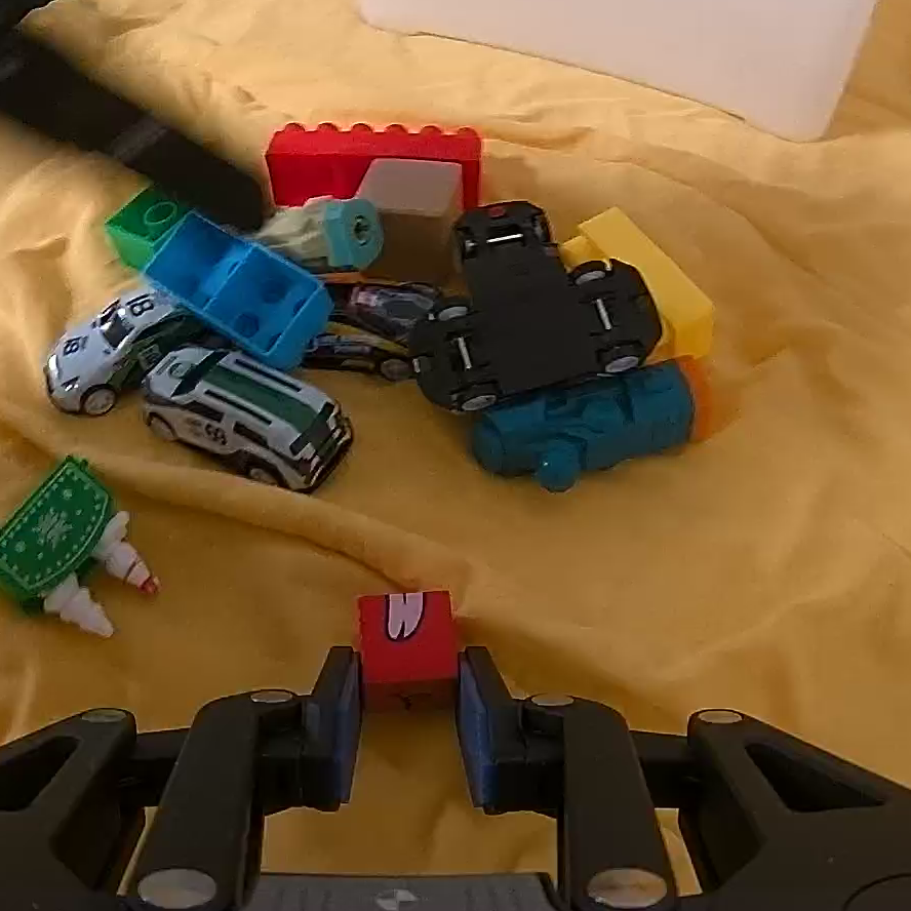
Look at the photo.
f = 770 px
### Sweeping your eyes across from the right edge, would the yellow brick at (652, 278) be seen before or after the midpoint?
before

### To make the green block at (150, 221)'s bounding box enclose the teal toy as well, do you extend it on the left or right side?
right

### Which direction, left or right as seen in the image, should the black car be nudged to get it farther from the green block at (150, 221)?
right

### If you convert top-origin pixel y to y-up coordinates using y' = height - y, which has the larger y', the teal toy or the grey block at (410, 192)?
the grey block

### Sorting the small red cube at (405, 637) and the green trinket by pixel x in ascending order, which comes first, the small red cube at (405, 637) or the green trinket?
the green trinket

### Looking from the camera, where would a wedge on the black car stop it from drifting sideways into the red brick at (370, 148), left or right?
left

